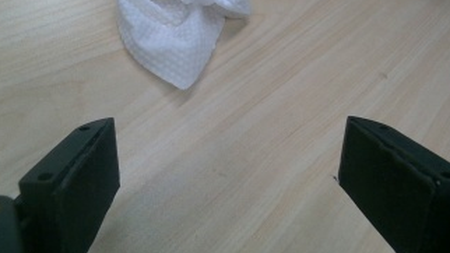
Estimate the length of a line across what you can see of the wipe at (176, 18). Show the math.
Physical span ≈ 6.7 cm
Edge pixels: (118, 18), (224, 18)
Span in pixels = 224 − 118 = 106 px
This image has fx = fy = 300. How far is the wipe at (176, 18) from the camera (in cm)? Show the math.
Distance = focal length × physical span ÷ span in pixels = 300 × 6.7 ÷ 106 = 19.0 cm
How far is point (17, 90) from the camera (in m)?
0.142
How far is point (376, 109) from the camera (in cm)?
19.2
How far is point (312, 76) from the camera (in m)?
0.194
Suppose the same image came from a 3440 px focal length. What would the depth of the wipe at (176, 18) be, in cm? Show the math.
Distance = focal length × physical span ÷ span in pixels = 3440 × 6.7 ÷ 106 = 217.4 cm
